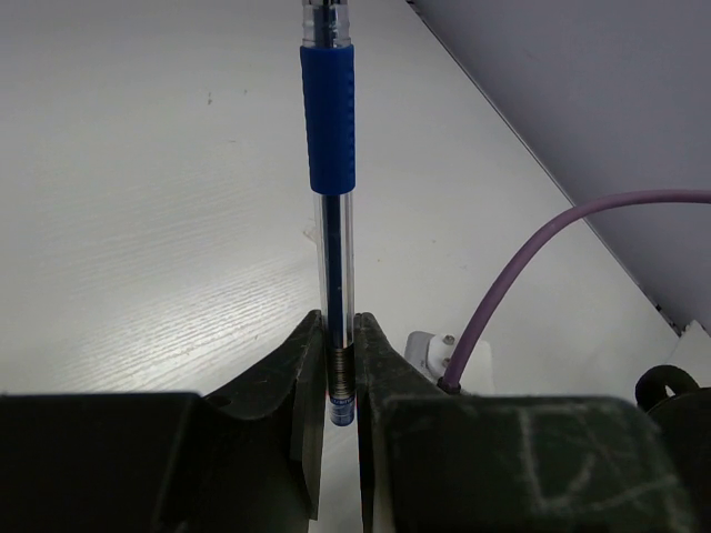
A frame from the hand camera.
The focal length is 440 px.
### Guess how far the point at (269, 227) is from the lens.
38.3 centimeters or so.

### So how far away from us is the point at (357, 252) in this picture?
Close to 41.5 centimeters.

### Which of the point at (191, 304) and the point at (319, 84) is the camera farther from?
My answer is the point at (191, 304).

### Which sits further from the lens, the point at (137, 223) or the point at (598, 60)?
the point at (598, 60)

### I need the actual distance from the point at (269, 227) to the point at (137, 223), not the on-screen one.
Around 10.5 centimeters, point to point.

### How far away from the viewer does the point at (474, 34) sit?
It's about 73.1 centimeters away.

